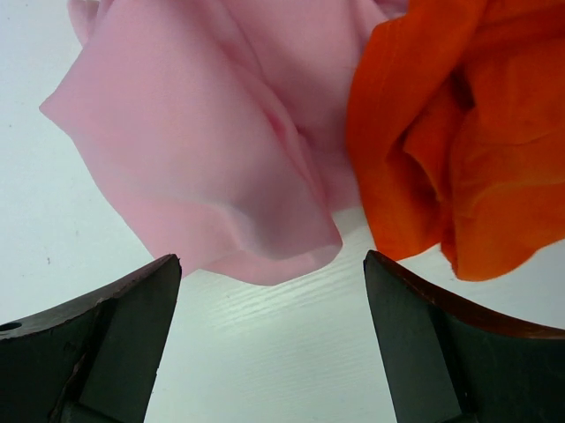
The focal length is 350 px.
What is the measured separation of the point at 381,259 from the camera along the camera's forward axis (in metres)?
0.130

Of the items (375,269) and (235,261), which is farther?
(235,261)

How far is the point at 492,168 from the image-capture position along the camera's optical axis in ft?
0.481

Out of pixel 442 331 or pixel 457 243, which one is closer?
pixel 442 331

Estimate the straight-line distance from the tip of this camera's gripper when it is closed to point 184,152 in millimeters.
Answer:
72

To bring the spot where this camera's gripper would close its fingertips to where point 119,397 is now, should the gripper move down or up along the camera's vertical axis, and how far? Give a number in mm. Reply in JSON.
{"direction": "down", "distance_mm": 31}

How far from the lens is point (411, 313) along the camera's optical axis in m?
0.095

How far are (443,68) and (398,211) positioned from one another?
7.7cm

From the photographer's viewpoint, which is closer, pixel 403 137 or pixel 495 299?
pixel 403 137

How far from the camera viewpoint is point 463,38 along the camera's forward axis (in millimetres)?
142

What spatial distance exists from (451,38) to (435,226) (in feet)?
0.343

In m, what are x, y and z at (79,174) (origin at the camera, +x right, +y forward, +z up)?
(-0.155, 0.262, 0.030)

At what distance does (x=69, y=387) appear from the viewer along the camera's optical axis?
0.237 ft

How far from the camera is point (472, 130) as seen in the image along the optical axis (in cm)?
14.7

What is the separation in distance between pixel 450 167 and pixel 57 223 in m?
0.289

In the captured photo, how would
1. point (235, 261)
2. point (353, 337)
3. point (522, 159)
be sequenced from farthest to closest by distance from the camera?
point (353, 337), point (235, 261), point (522, 159)

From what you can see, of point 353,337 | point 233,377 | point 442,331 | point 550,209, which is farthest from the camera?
point 233,377

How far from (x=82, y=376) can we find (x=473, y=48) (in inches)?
7.24

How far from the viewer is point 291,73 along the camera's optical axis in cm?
19.4

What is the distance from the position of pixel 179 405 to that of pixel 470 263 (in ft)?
0.929

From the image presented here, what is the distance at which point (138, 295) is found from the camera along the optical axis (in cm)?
10.5

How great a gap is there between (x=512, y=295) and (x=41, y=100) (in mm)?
354

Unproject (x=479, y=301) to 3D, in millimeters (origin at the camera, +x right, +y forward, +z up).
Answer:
(132, 234, -59)

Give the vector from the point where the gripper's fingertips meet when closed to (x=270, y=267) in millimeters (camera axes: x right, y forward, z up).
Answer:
(-4, 78, -16)

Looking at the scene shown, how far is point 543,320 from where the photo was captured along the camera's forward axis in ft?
0.753

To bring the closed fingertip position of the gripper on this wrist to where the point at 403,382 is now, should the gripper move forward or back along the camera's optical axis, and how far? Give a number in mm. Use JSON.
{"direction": "back", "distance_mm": 47}

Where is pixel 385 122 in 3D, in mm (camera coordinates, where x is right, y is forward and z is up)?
(50, 173, 45)
